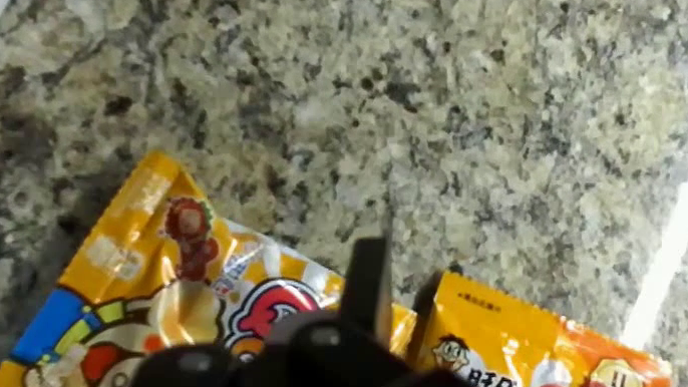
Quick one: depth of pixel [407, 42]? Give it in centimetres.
Approximately 26.8 cm
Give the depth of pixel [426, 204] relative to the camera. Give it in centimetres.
Approximately 26.5 cm
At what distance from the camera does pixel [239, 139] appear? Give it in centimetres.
Approximately 26.1 cm
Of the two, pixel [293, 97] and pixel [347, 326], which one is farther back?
Pixel [293, 97]
